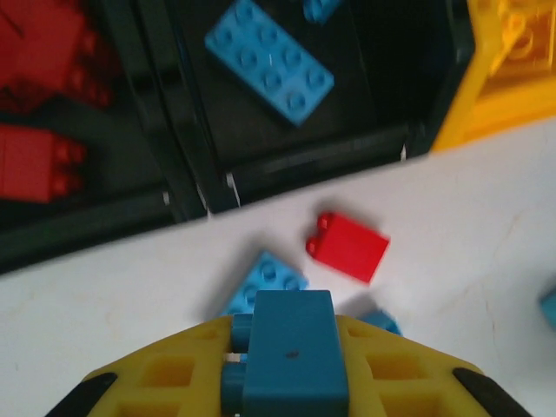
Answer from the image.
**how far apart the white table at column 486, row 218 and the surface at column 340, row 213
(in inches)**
Approx. 4.0 inches.

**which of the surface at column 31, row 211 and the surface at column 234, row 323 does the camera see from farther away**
The surface at column 31, row 211.

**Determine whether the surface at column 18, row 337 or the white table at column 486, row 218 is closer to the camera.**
The surface at column 18, row 337.

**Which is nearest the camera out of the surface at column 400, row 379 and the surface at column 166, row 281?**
The surface at column 400, row 379.

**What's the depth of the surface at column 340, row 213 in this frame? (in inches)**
Approx. 8.3 inches.

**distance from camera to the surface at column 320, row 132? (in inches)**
Approx. 8.0 inches.

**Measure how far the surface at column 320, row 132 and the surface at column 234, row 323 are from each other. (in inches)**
Approx. 5.6 inches.

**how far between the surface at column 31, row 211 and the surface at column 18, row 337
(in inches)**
Approx. 2.9 inches.

